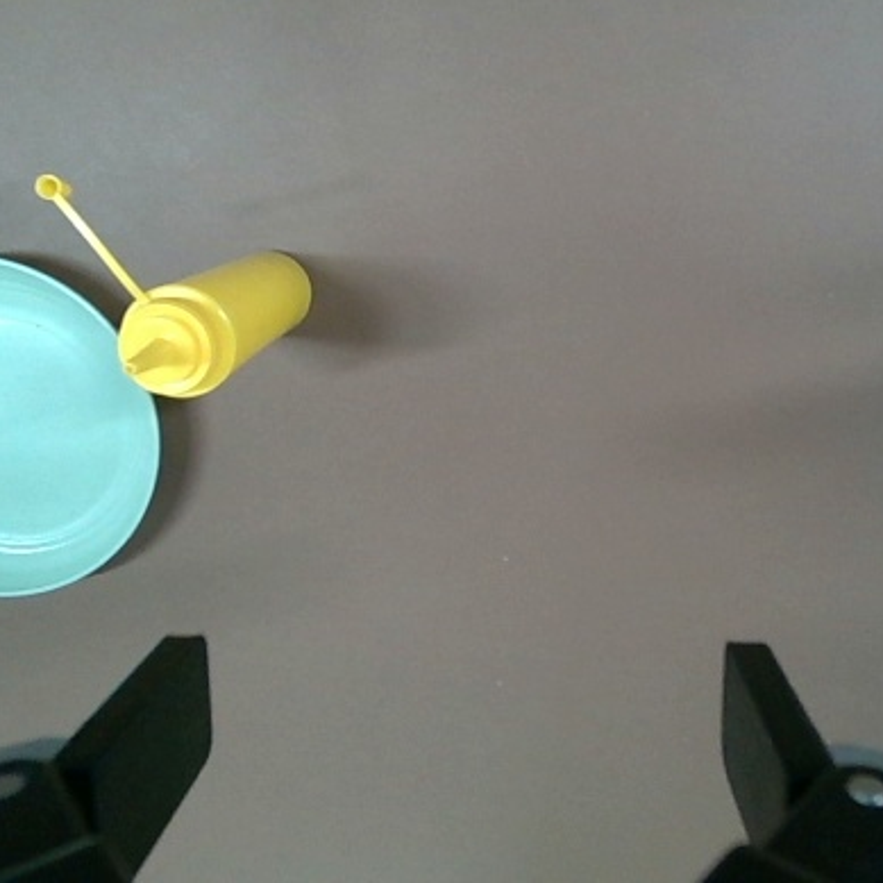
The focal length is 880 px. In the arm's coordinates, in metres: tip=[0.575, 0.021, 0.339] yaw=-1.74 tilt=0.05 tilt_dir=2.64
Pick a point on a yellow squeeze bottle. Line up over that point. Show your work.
Yellow squeeze bottle: pixel (221, 323)
Going straight down, the gripper lands at: (516, 350)
Error right in the picture ≈ -0.120 m
Error up in the picture ≈ 0.035 m
Picture right, in the arm's axes = (cos(yaw), sin(yaw)) = (cos(-1.74), sin(-1.74)) = (-0.168, -0.986)
Picture up, in the arm's axes = (-sin(yaw), cos(yaw)) = (0.986, -0.168)
Move = error right · picture right + error up · picture up = -0.120 · (-0.168, -0.986) + 0.035 · (0.986, -0.168) = (0.055, 0.112) m
Goal = tip + move = (0.575, 0.021) + (0.055, 0.112) = (0.630, 0.133) m
Length of the move = √(0.055² + 0.112²) = 0.125 m
Lined up before moving (within 0.02 m)? 0.125 ≥ 0.02, so no
